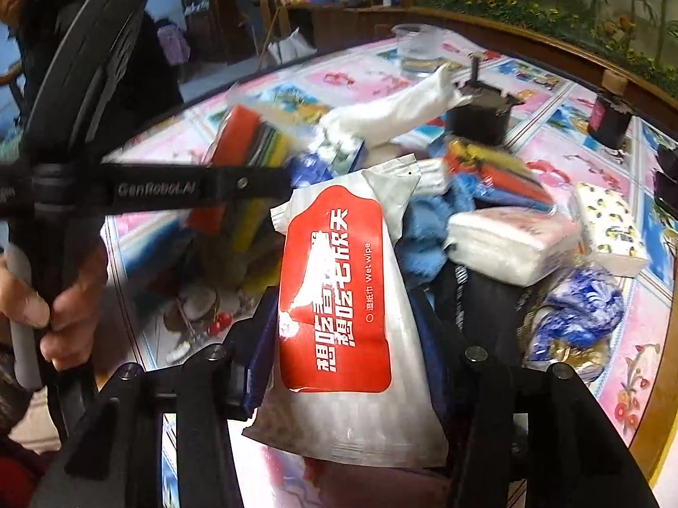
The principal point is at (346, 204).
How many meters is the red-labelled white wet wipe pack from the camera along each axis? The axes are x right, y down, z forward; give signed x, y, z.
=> (0.002, 0.059, 0.085)
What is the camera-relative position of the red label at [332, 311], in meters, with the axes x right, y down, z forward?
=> (-0.004, 0.033, 0.099)
